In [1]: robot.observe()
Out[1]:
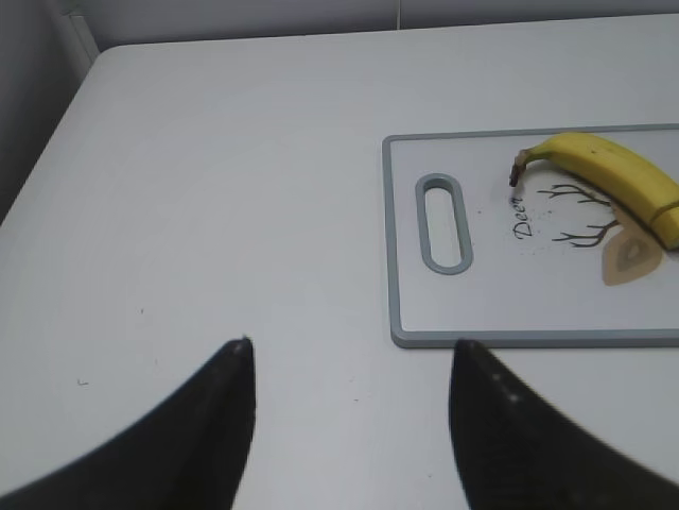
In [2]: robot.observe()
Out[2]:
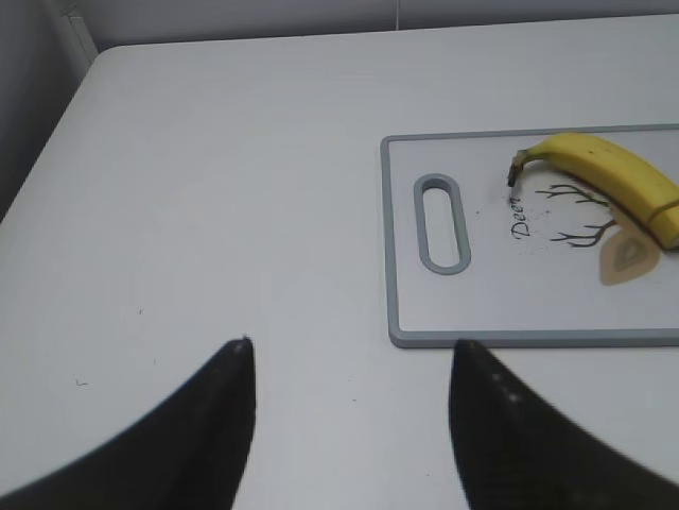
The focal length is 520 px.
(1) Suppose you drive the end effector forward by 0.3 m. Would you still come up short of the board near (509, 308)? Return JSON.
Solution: {"estimate": false}
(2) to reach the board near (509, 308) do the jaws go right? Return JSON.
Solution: {"estimate": true}
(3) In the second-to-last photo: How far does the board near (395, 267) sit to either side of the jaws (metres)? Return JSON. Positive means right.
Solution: {"right_m": 0.038}
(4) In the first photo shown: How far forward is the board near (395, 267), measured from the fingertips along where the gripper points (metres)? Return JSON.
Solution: {"estimate_m": 0.277}
